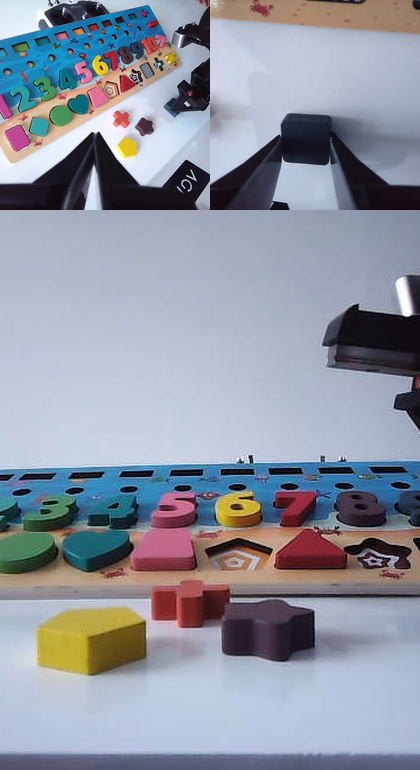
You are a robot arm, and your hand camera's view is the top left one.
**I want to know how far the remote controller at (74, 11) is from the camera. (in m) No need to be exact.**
~0.42 m.

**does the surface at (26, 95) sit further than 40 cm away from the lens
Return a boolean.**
False

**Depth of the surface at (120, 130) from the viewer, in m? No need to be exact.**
~0.36 m.

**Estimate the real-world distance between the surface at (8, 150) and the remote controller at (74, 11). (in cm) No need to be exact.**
~31 cm.

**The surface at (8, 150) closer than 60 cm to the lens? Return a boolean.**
True

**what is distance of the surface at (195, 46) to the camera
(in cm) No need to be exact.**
~59 cm.

